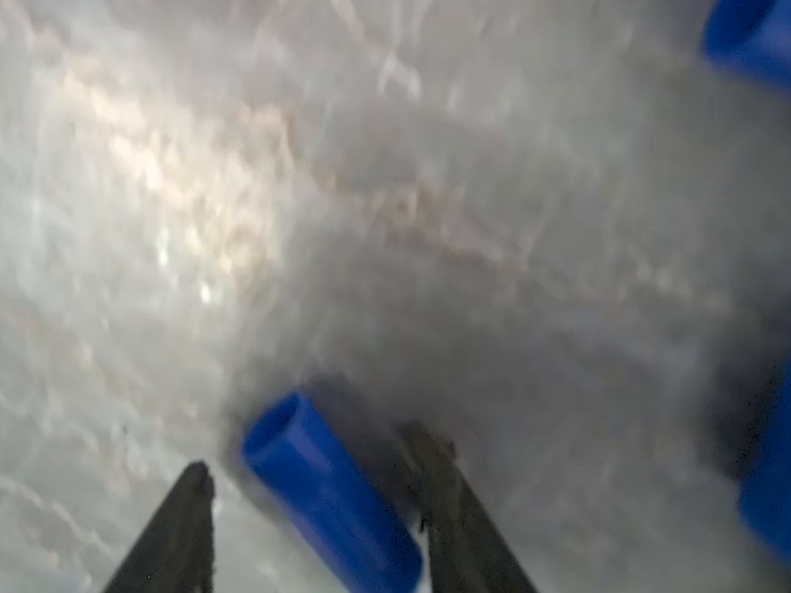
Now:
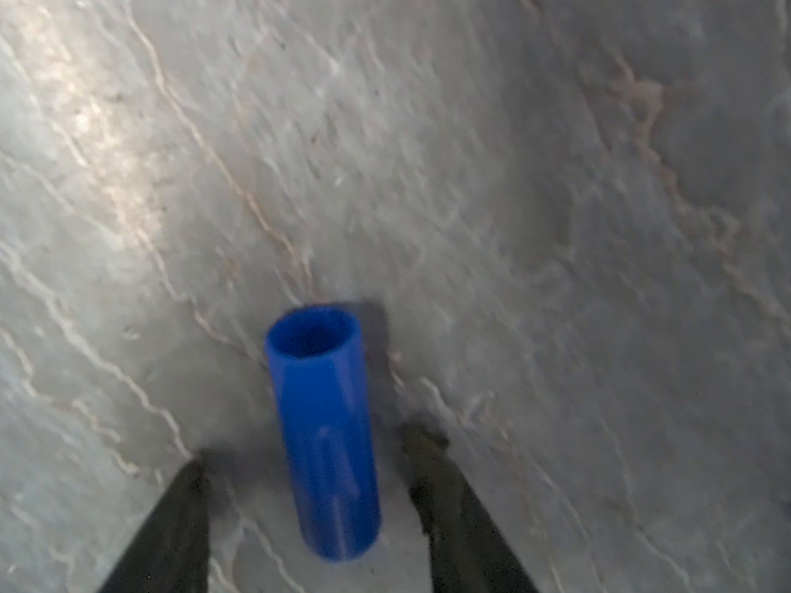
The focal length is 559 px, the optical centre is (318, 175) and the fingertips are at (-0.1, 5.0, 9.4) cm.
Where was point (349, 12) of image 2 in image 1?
[24, 161]
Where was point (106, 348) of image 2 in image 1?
out of view
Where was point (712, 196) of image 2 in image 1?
[378, 177]
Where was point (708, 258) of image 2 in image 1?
[407, 233]
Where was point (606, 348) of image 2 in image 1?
[363, 347]
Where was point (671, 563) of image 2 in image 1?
[554, 535]
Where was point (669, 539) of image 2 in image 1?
[535, 510]
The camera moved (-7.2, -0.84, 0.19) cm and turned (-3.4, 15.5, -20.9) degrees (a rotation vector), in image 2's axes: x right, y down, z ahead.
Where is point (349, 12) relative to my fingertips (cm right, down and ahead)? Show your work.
Same point in image 1: (24, 161)
Lens distortion: small
Without the rotation = (24, 161) rotated by (3.4, -15.5, 20.9) degrees = (-169, -37)
Parallax in x = -169 − 349 = -518 px
Pixels from centre = -169 − 318 = -487 px
Depth = (focal length × move right − pixels from centre × move ahead) ÷ parallax = (559 × (-7.2) − (-487) × 0.19) ÷ (-518) = (-4024.8 − (-92.53)) ÷ (-518) = -3932.27 ÷ (-518) = 7.6 cm
Right of the camera = (x − centre x) × depth ÷ focal length = (349 − 318) × 7.6 ÷ 559 = 0.4 cm
Down from the camera = (y − centre y) × depth ÷ focal length = (12 − 175) × 7.6 ÷ 559 = -2.2 cm
Offset = (right, down, depth) − fingertips = (0.4, -2.2, 7.6) − (-0.1, 5.0, 9.4) = (0.5, -7.2, -1.8) cm
If I closed now, would that point be between the fingertips? no
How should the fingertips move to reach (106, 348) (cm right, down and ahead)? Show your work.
Same point in image 1: out of view, so can't triangulate
Depth by eye ≈ 8.8 cm
Right of the camera = (x − centre x) × depth ÷ focal length = (106 − 318) × 8.8 ÷ 559 = -3.3 cm
Down from the camera = (y − centre y) × depth ÷ focal length = (348 − 175) × 8.8 ÷ 559 = 2.7 cm
Offset = (right, down, depth) − fingertips = (-3.3, 2.7, 8.8) − (-0.1, 5.0, 9.4) = (-3.2, -2.3, -0.6) cm
If I closed now, would that point be between the fingertips? no
